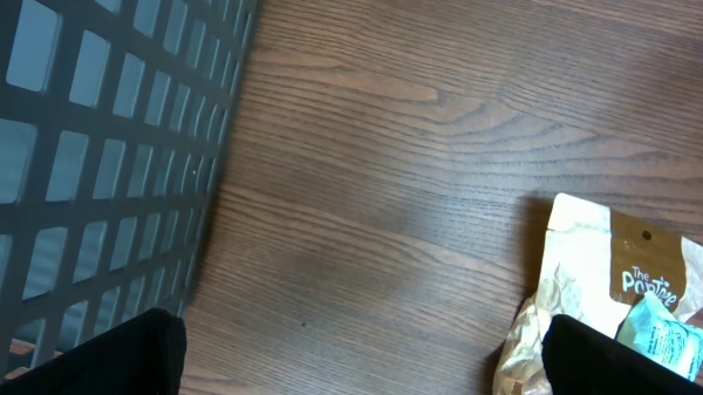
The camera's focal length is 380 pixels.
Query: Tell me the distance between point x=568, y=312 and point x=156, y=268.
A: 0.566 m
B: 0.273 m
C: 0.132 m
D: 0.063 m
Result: B
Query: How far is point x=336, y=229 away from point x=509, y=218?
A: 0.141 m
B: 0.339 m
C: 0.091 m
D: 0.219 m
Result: A
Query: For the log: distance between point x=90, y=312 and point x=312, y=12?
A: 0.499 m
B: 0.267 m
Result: B
